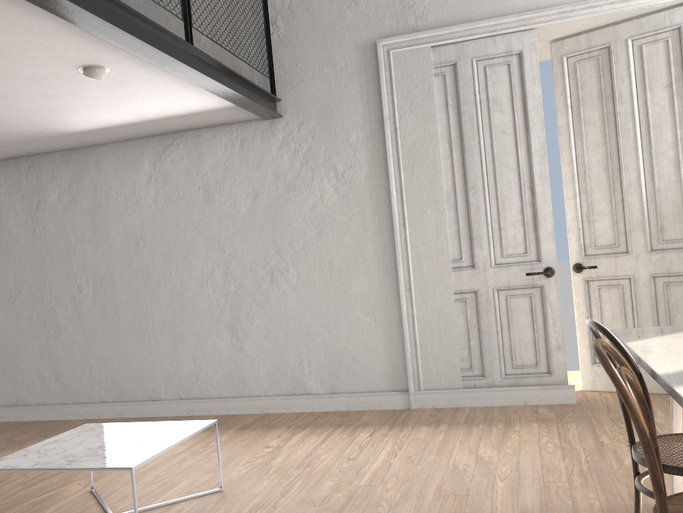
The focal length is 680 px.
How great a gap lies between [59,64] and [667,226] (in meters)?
4.26

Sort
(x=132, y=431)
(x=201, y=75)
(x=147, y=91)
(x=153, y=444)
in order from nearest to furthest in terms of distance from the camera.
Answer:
1. (x=153, y=444)
2. (x=132, y=431)
3. (x=201, y=75)
4. (x=147, y=91)

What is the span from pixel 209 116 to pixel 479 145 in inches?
84.0

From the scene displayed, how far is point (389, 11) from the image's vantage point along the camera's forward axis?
5.38 metres

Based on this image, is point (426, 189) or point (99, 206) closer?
point (426, 189)

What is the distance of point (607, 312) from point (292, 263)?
2.53 m

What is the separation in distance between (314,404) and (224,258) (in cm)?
145

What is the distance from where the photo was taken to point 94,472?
170 inches

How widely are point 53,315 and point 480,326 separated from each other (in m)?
3.88

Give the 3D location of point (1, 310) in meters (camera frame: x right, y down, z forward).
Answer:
(-3.24, 0.51, 6.37)

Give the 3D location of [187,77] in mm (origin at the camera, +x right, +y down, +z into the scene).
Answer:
(-965, -1122, 4237)

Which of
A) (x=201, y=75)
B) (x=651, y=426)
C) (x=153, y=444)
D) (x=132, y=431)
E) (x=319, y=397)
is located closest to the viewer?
(x=651, y=426)

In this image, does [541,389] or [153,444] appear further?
[541,389]

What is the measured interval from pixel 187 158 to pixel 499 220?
2692 millimetres

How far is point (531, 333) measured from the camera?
5.17m

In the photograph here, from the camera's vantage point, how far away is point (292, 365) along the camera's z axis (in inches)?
222

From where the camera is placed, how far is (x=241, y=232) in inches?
225

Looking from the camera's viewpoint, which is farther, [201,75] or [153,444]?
[201,75]

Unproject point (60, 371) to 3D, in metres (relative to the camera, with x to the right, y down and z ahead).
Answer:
(-2.60, 1.07, 6.21)

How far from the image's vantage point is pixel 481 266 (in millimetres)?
5237

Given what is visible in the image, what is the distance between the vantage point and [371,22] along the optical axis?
5.41 m

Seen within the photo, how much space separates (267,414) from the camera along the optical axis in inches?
221

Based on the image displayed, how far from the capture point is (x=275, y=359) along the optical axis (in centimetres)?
567
